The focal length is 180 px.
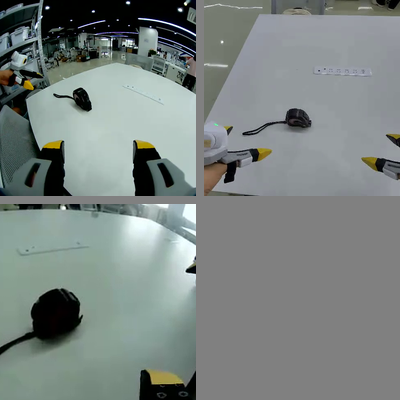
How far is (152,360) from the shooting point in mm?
347

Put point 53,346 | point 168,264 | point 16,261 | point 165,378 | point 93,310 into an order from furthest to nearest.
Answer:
point 168,264, point 16,261, point 93,310, point 53,346, point 165,378

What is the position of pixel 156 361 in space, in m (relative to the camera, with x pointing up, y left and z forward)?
(-0.124, -0.128, 0.346)

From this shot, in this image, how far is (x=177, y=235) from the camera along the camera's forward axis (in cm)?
137.9

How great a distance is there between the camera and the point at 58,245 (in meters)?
0.61

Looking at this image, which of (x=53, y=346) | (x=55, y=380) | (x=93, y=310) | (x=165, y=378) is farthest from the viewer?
(x=93, y=310)

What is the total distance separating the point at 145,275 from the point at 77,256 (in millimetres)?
249

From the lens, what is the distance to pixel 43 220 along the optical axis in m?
0.81

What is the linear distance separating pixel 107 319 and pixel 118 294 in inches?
4.17

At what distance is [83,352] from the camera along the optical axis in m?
0.32

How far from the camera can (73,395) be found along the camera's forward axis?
0.25 metres

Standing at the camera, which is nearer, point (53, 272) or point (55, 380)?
point (55, 380)

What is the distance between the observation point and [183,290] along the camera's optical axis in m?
0.62

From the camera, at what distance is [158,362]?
0.34m

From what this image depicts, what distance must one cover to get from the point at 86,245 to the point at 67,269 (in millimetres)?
207

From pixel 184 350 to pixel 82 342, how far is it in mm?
257

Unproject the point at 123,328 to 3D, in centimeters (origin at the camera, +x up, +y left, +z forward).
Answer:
(-5.9, -5.9, 39.2)

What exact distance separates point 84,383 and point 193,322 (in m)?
0.38

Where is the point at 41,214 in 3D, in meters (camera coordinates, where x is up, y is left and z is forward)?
(0.498, 0.302, 0.880)

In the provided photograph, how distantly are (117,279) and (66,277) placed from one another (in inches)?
6.22

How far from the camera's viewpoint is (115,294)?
475 mm

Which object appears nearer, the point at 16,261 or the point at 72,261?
the point at 16,261

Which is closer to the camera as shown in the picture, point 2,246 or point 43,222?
point 2,246
